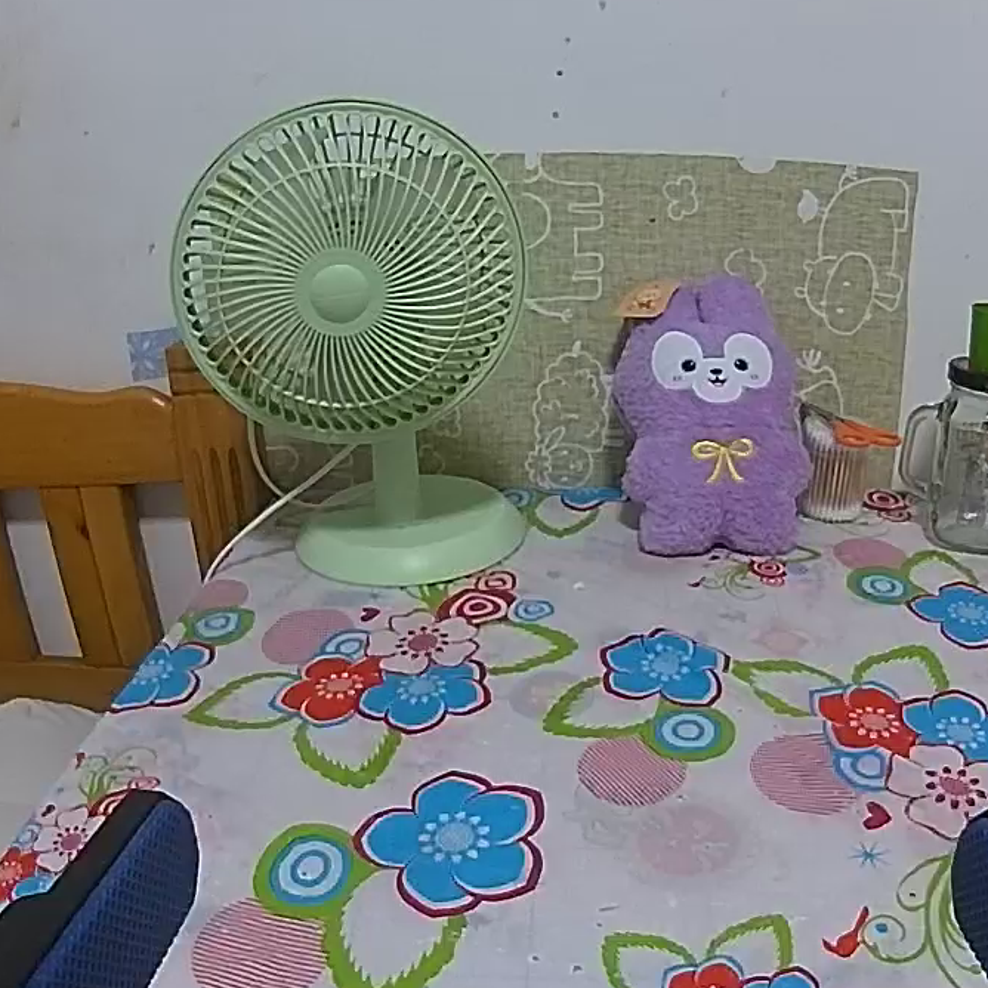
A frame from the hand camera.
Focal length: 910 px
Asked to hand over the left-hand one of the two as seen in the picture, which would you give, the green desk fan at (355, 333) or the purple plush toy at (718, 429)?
the green desk fan
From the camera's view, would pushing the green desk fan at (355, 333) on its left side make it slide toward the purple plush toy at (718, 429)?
yes
